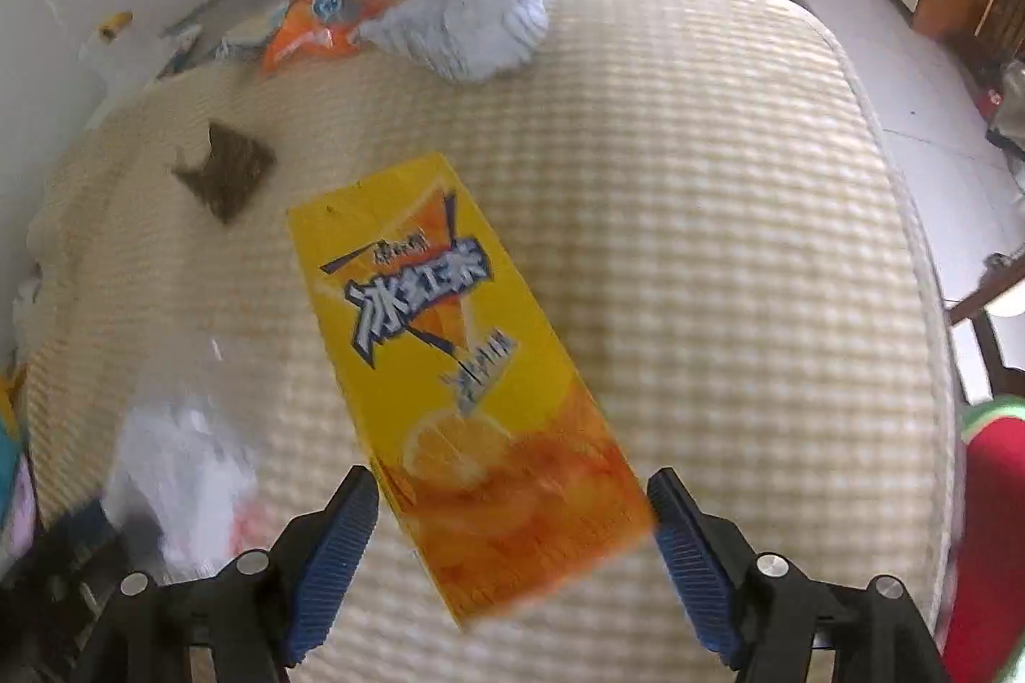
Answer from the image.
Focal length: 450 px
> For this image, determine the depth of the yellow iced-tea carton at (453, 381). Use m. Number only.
0.107
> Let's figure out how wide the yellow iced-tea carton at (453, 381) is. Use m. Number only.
0.055
